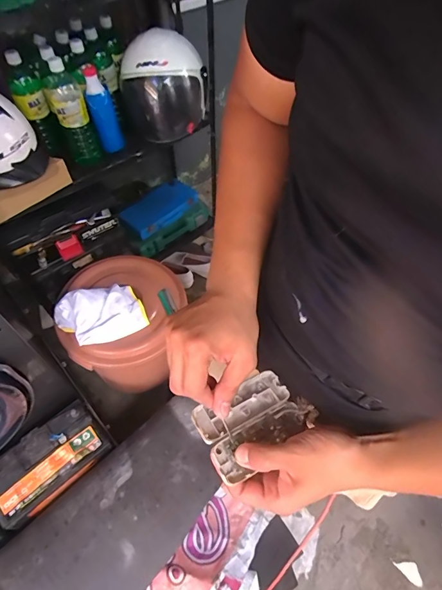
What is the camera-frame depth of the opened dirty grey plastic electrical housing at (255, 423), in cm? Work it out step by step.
Edge pixels: (210, 459), (302, 410)
True size parallel to the image plane ≈ 11.2 cm
Size in the image = √((302 - 210)² + (459 - 410)²) = 104 px
Focal length ≈ 360 px
Distance from the camera = focal length · true size / size in the image = 360 · 11.2 / 104 = 38.8 cm
